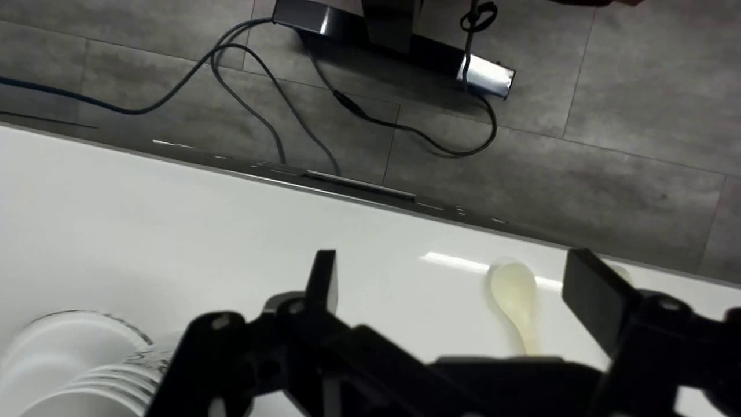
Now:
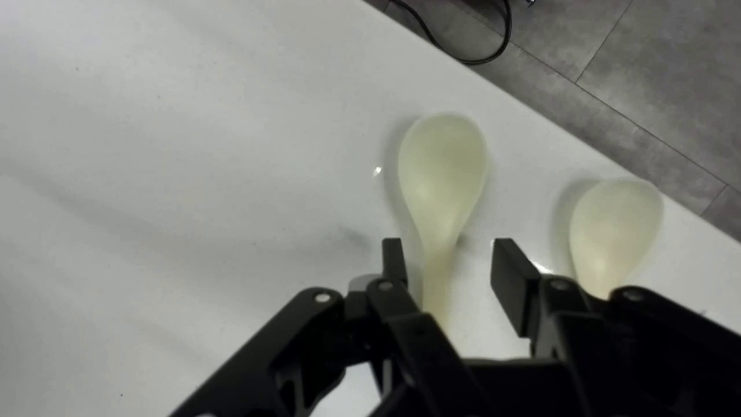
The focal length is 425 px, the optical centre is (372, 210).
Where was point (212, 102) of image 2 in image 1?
[394, 290]
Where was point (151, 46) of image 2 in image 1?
[359, 274]
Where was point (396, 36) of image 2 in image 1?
[472, 234]
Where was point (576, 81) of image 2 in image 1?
[563, 136]
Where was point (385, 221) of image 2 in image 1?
[496, 321]
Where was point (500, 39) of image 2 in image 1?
[489, 126]
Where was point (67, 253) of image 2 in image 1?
hidden
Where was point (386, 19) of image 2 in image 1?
[465, 228]
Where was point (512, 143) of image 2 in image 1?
[545, 264]
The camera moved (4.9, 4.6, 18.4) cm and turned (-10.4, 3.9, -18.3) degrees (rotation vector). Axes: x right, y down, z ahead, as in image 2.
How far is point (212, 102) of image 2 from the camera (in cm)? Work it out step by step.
In image 1: (394, 290)
Lens distortion: small
With the camera's turn undone = (394, 290) rotated by (10.4, -3.9, 18.3) degrees = (352, 211)
Shift in x = 352 − 212 = 140 px
Pixels from centre = 352 − 372 = -20 px
Depth = (focal length × move right − pixels from centre × move ahead) ÷ shift = (425 × 4.9 − (-20) × 18.4) ÷ 140 = (2082.5 − (-368)) ÷ 140 = 2450.5 ÷ 140 = 17.5 cm
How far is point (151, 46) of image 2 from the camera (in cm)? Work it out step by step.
In image 1: (359, 274)
Lens distortion: small
With the camera's turn undone = (359, 274) rotated by (10.4, -3.9, 18.3) degrees = (323, 186)
Shift in x = 323 − 151 = 172 px
Pixels from centre = 323 − 372 = -49 px
Depth = (focal length × move right − pixels from centre × move ahead) ÷ shift = (425 × 4.9 − (-49) × 18.4) ÷ 172 = (2082.5 − (-901.6)) ÷ 172 = 2984.1 ÷ 172 = 17.3 cm
